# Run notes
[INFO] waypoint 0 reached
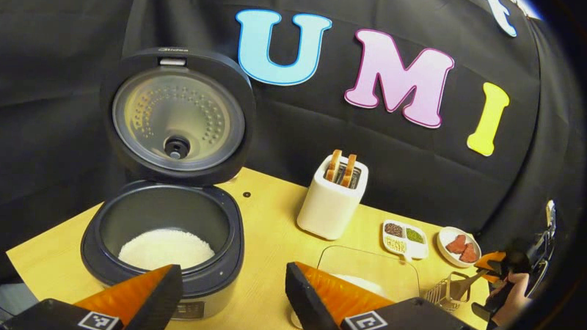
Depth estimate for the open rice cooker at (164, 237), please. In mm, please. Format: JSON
{"answer_mm": 368}

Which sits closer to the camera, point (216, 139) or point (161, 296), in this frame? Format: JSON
{"answer": "point (161, 296)"}

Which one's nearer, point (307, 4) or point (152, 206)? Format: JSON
{"answer": "point (152, 206)"}

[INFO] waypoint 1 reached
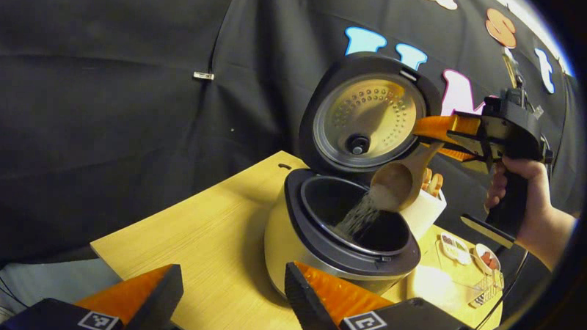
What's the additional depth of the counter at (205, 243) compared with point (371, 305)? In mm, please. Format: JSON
{"answer_mm": 271}

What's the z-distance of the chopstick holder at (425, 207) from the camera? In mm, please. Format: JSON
{"answer_mm": 571}

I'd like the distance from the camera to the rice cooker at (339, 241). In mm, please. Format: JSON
{"answer_mm": 266}

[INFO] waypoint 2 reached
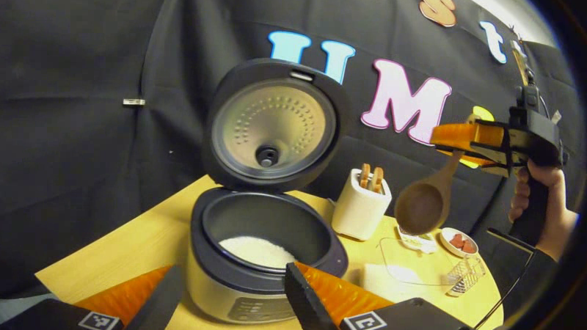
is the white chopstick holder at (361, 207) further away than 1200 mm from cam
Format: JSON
{"answer": false}

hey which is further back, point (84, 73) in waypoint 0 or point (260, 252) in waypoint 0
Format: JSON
{"answer": "point (84, 73) in waypoint 0"}

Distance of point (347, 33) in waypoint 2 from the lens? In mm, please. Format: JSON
{"answer_mm": 762}

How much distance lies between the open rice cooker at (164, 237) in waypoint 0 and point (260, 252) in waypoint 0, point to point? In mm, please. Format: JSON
{"answer_mm": 205}

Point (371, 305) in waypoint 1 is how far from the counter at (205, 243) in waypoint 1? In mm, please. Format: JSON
{"answer_mm": 339}

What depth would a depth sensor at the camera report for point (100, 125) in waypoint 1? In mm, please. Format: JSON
{"answer_mm": 509}

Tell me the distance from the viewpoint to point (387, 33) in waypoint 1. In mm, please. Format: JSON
{"answer_mm": 733}

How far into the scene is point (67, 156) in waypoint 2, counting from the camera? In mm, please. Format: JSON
{"answer_mm": 498}

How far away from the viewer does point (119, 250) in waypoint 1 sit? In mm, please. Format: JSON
{"answer_mm": 258}

